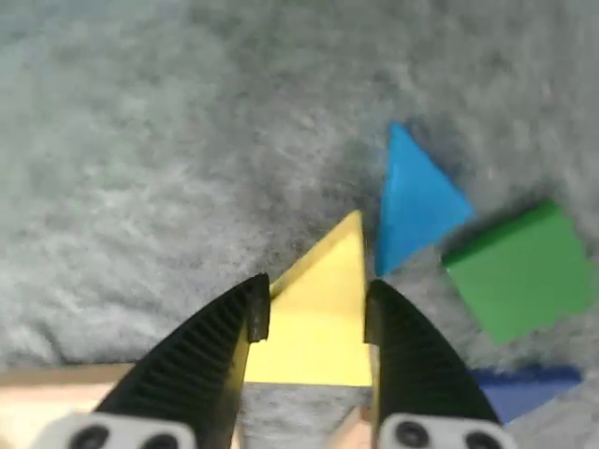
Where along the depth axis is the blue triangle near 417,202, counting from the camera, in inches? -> ~4.6 in
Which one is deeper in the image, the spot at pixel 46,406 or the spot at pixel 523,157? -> the spot at pixel 46,406
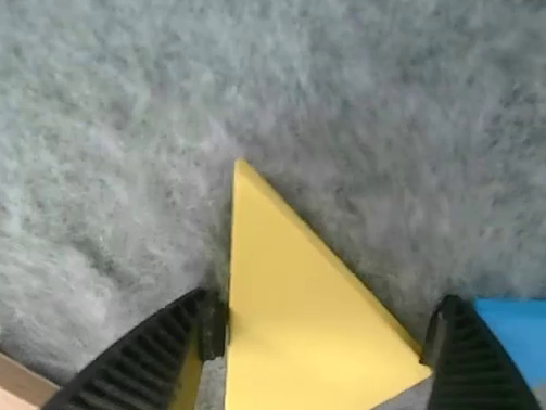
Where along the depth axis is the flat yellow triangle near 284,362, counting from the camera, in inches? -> ~4.6 in
